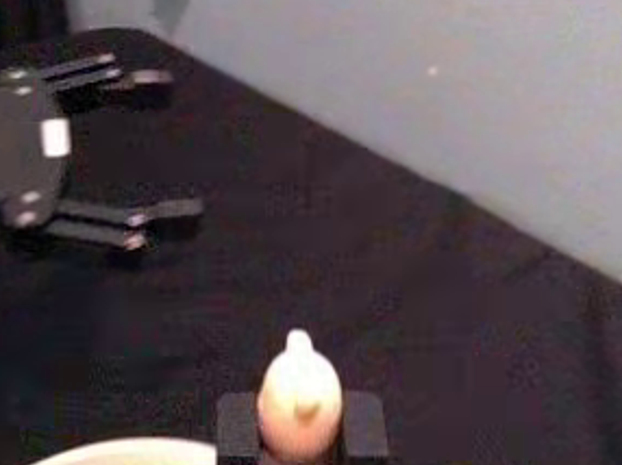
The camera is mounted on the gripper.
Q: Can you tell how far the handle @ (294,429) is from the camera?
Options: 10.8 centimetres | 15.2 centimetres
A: 15.2 centimetres
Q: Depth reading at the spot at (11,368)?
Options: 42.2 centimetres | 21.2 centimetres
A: 42.2 centimetres
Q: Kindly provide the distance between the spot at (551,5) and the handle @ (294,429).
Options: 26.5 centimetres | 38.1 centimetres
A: 38.1 centimetres
